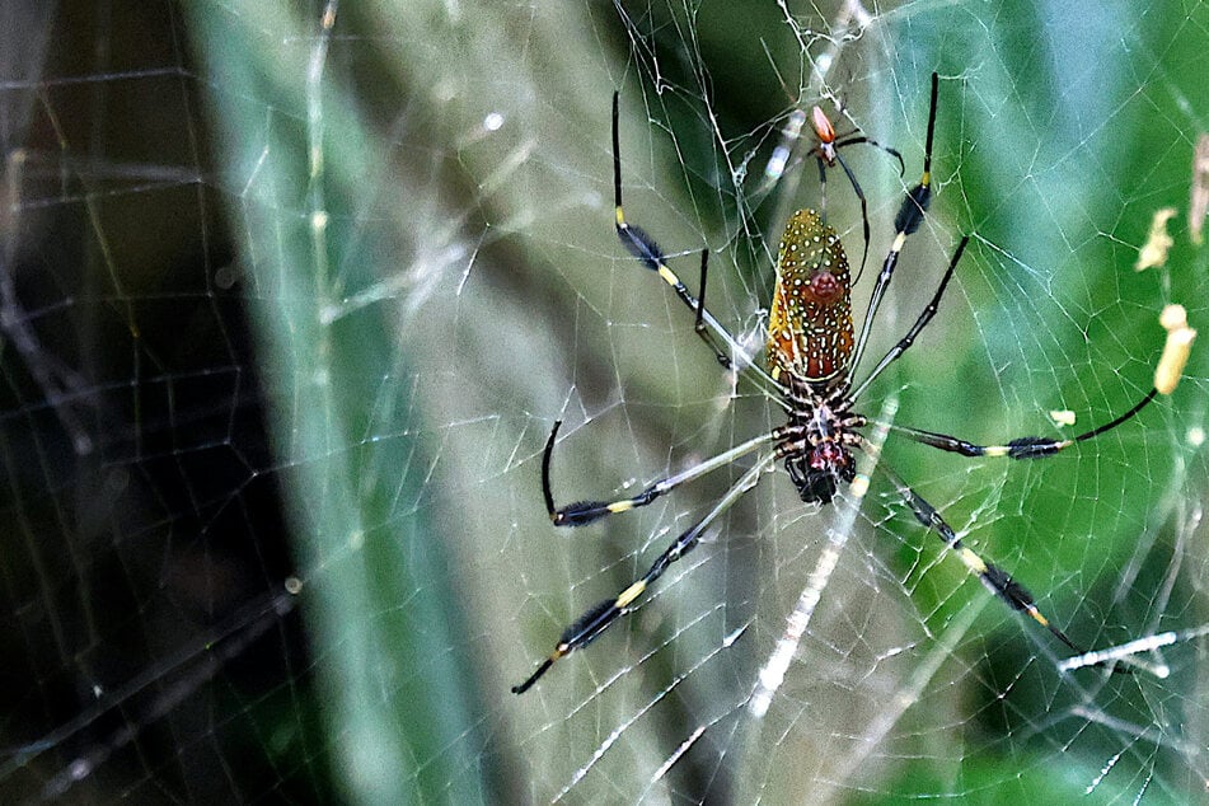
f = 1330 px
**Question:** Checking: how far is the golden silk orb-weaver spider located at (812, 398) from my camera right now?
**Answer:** Around 7.6 inches

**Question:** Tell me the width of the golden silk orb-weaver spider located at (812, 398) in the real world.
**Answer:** Around 3.7 inches

